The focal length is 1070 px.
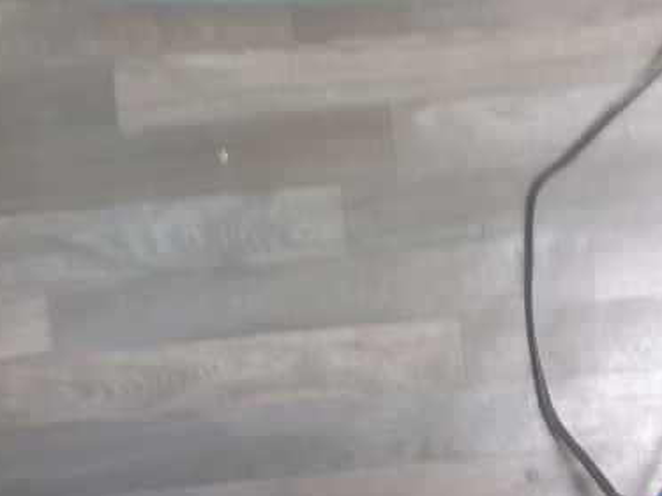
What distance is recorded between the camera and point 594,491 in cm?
99.0

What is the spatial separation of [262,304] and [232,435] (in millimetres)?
124

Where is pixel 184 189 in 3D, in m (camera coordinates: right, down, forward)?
(-0.135, -0.054, 0.977)

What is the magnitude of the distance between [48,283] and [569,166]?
48.8 centimetres

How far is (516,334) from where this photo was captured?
98.4 centimetres

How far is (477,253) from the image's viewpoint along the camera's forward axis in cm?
98.2

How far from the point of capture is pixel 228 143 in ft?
3.206

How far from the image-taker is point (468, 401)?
985 mm

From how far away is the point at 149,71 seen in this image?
0.976m

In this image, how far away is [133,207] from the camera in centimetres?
97.7

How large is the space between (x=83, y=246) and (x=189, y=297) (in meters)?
0.108

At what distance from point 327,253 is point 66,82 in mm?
286

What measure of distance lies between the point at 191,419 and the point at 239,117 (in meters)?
0.282

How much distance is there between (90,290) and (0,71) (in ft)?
0.709

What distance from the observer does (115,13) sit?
0.973 m

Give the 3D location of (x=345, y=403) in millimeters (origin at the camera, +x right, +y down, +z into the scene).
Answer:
(13, 143, 984)

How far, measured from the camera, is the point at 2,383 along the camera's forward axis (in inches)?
38.54

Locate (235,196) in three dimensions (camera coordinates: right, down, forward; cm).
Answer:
(-8.8, -4.7, 97.8)
